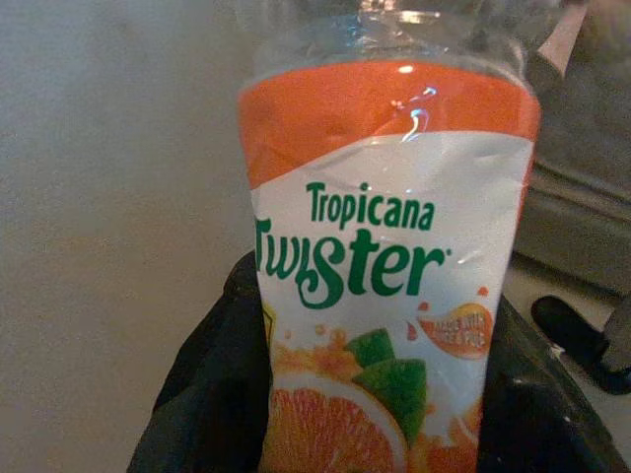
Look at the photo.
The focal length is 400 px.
The orange Tropicana Twister label @ x=384, y=256 appears at a camera distance of 60 millimetres.
Looking at the point at x=332, y=350 and the point at x=86, y=131, the one further back is the point at x=86, y=131.
In the depth comparison of the point at x=22, y=85 and the point at x=452, y=169, the closer one is the point at x=452, y=169.
From where the picture was taken, the point at x=221, y=305 is about 71 millimetres away.
In this image, the depth of the point at x=345, y=385 is roughly 60 millimetres.
The direct distance between the orange Tropicana Twister label @ x=384, y=256 and the point at x=452, y=169 works out to 16 millimetres.
The distance from the camera to the point at x=362, y=433 is 59 millimetres.
